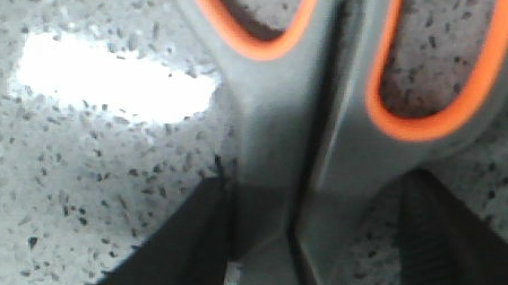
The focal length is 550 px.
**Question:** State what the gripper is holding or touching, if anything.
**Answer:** The gripper's fingers are around the grey and orange scissors and appear to be gripping them.

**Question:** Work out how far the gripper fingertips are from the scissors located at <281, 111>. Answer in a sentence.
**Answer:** The fingertips are 25 mm from the scissors located at <281, 111>.

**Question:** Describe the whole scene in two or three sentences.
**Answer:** A pair of grey scissors with orange-lined handle loops lies on a speckled grey surface, seen close up. Two dark, blurry gripper fingers reach in from the bottom of the view, on either side of the scissors. A bright patch of reflected light shows on the surface at the upper left.

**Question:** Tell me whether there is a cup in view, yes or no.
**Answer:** No, there is no cup in view.

